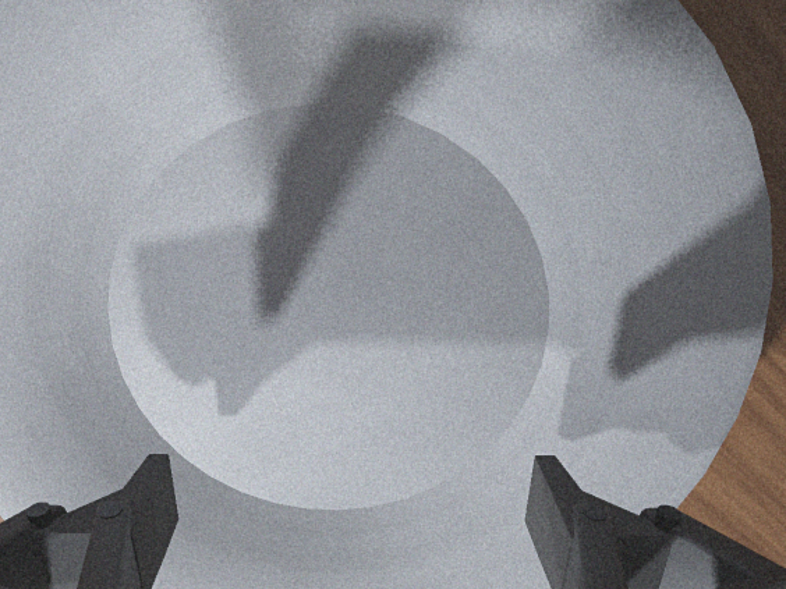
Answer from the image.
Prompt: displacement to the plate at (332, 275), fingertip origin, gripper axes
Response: To get to the plate: 0.5 centimetres left, 4.7 centimetres up and 2.6 centimetres forward.

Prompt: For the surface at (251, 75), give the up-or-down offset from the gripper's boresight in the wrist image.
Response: Moving 9.4 centimetres up aligns it.

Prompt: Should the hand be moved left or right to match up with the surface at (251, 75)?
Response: Left, no doubt.

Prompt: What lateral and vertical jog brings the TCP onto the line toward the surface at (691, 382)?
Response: Jog 8.4 centimetres right and 2.5 centimetres up.

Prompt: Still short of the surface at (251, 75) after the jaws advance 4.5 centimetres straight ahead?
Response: No.

